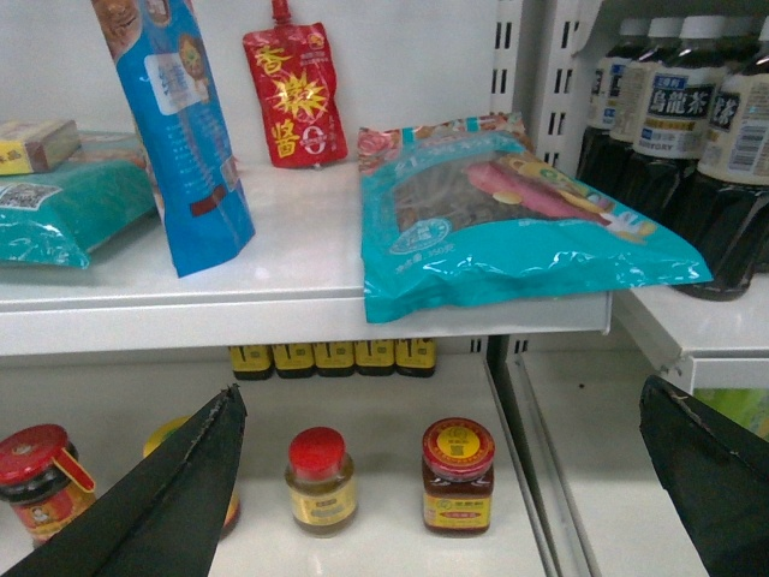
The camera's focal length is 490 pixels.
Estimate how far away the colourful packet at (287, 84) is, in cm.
57.1
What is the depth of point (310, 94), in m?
0.558
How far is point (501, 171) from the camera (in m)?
0.388
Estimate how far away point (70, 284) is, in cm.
33.3
